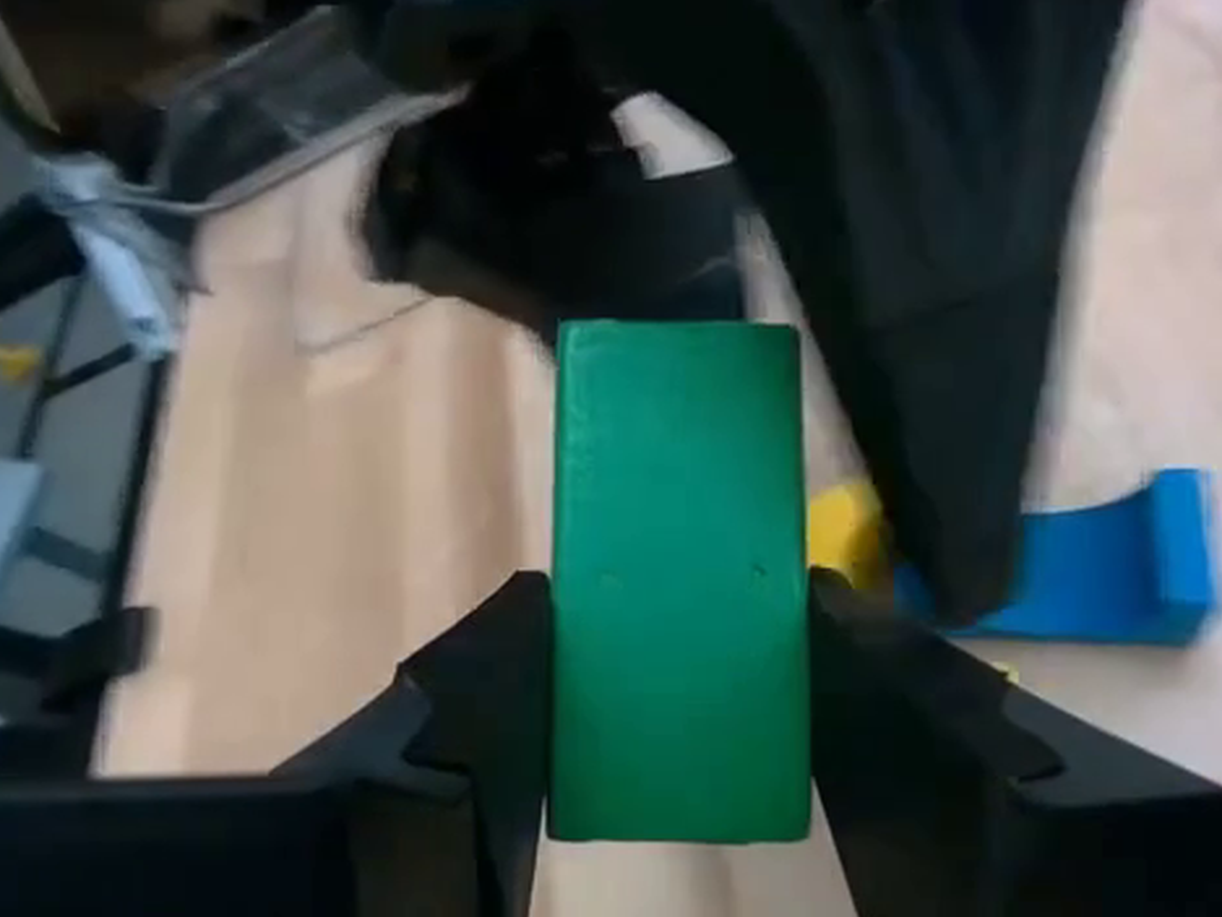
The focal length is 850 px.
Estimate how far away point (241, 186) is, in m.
0.459
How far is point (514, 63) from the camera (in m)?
0.125
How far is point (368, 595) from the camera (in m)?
0.285
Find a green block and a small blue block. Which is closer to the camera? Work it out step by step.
Green block: pixel (681, 730), depth ≈ 9.1 cm
Small blue block: pixel (1119, 569), depth ≈ 17.9 cm
Depths: 9.1 < 17.9
Closer: green block
